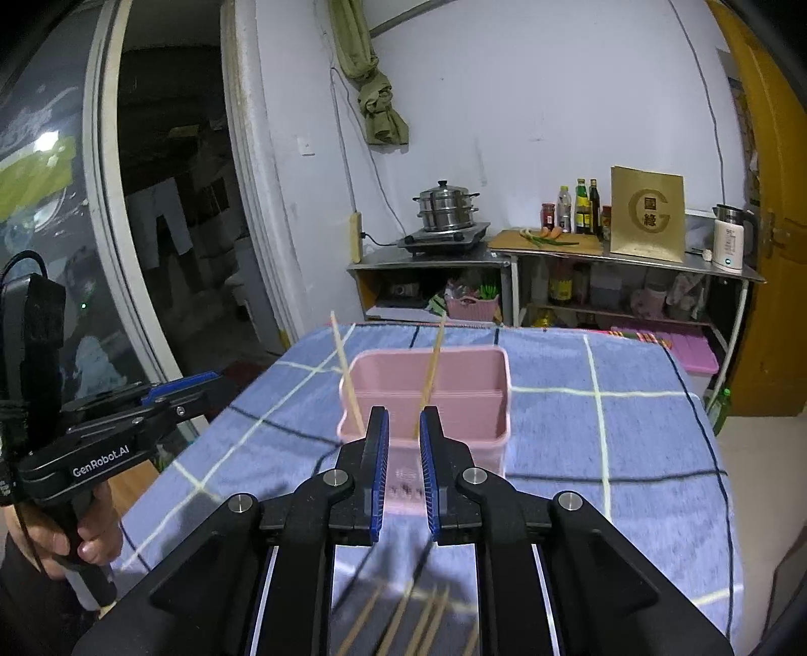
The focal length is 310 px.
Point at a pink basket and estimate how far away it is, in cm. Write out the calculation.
Position in the image: (466, 308)
Opposite edges: (447, 310), (497, 308)
Span in the image = √((497 − 447)² + (310 − 308)²) = 50 px
Real span ≈ 21.3 cm
Depth = focal length × real span ÷ span in the image = 310 × 21.3 ÷ 50 = 132.1 cm
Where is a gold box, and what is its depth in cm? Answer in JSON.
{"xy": [648, 226], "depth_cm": 74.8}
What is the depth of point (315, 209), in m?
1.198
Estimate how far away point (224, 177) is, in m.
2.260
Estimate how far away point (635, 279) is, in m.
1.132
